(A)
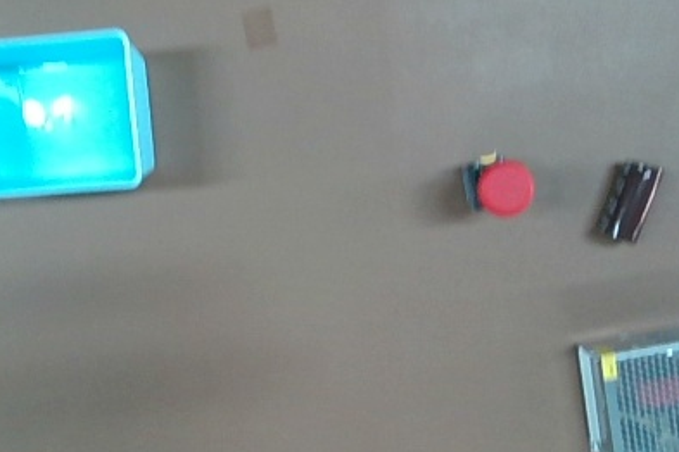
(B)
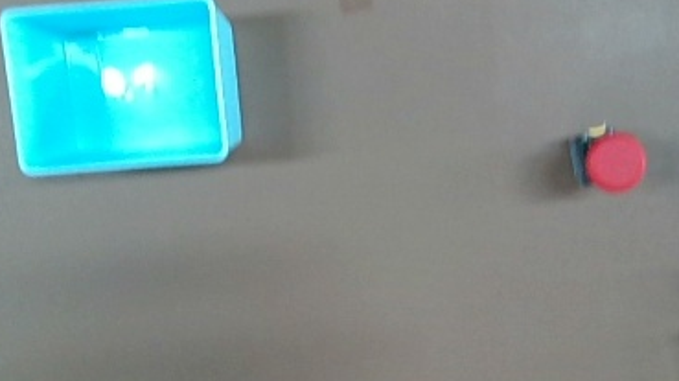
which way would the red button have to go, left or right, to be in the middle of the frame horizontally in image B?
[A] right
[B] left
[B] left
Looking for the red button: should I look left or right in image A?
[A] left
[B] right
[B] right
